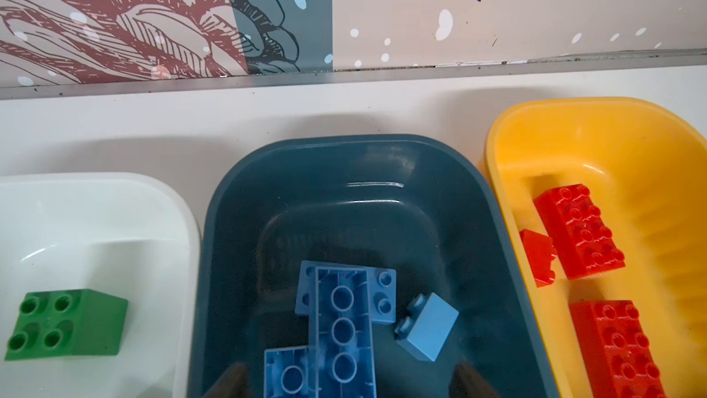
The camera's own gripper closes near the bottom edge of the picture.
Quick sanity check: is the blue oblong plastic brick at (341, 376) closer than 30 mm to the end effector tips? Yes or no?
no
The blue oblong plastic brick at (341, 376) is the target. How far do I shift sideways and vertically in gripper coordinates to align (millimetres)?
Shift 2 mm left and 64 mm down.
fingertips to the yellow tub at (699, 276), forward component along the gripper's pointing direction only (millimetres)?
103 mm more.
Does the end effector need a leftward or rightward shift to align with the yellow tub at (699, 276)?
right
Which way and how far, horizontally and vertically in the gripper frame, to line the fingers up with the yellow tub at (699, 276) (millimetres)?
It's 249 mm right and 49 mm down.
